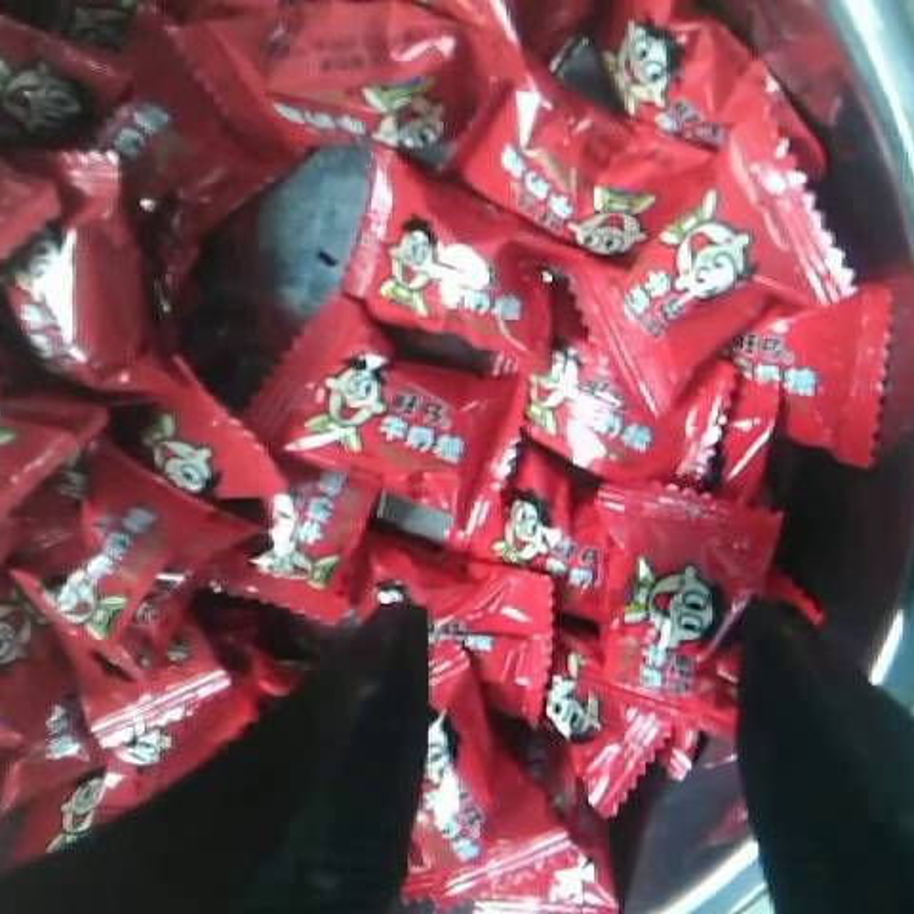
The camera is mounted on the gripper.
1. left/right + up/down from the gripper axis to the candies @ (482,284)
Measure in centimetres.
1.6 cm left, 3.9 cm up.
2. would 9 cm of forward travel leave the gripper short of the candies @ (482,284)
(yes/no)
No.
